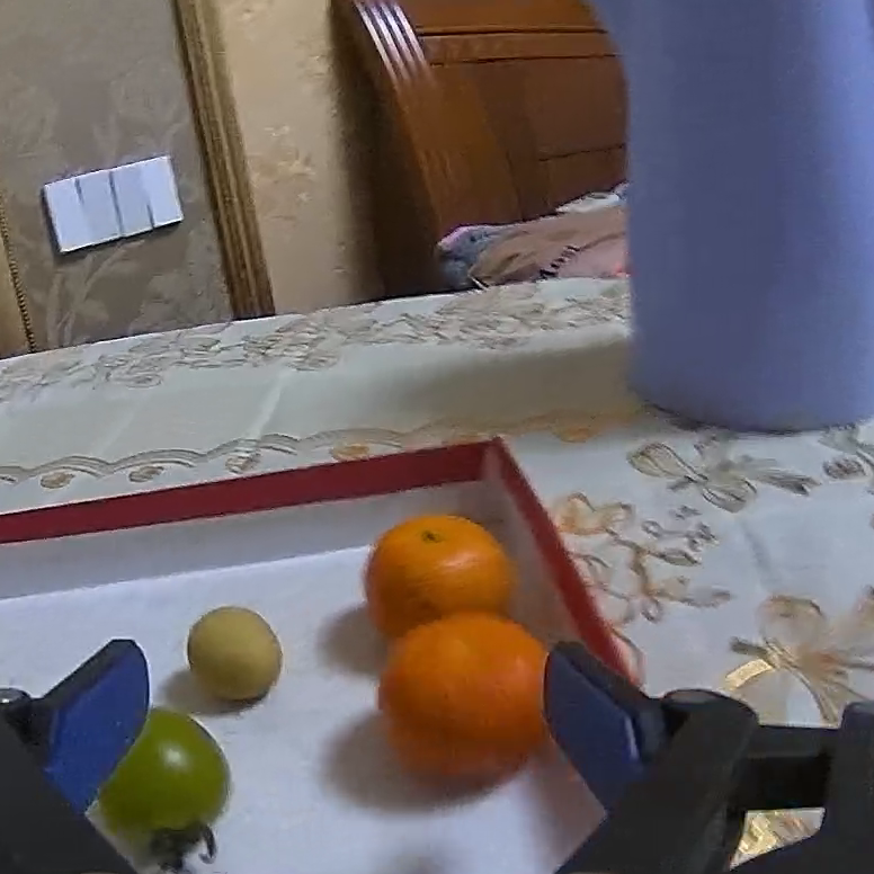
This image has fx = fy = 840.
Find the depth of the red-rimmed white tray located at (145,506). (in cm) 30.4 centimeters
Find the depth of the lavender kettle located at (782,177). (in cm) 31.1 centimeters
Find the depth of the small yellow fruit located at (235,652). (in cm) 23.0 centimeters
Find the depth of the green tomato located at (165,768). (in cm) 17.8 centimeters
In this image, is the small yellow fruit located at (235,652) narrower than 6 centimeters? yes
